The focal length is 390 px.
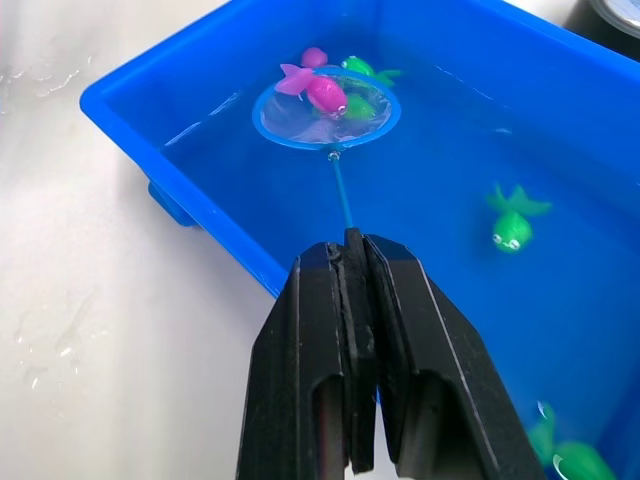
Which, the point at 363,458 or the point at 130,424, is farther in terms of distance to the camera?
the point at 130,424

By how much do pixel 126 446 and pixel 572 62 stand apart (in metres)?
0.291

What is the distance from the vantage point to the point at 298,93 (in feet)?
0.661

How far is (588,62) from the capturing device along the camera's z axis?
0.194 metres

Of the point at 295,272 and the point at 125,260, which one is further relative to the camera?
the point at 125,260

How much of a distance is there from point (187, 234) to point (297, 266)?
0.573 ft

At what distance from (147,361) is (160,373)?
1.0 cm

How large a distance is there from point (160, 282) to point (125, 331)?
31 mm

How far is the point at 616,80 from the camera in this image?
0.189 m

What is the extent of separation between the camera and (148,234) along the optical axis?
23.6 cm

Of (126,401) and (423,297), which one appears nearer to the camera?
(423,297)

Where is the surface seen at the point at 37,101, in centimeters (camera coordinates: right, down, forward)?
(-22.5, -10.8, 30.8)

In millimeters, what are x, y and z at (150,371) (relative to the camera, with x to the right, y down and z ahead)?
(-87, 69, 200)

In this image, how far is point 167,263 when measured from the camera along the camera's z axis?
22.7 centimetres

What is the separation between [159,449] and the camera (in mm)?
182

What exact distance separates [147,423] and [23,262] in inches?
5.13

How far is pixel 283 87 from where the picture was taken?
202 mm

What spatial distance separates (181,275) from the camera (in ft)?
0.730

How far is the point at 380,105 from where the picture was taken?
193 millimetres

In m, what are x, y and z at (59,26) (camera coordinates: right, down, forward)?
(-0.240, -0.194, 0.356)
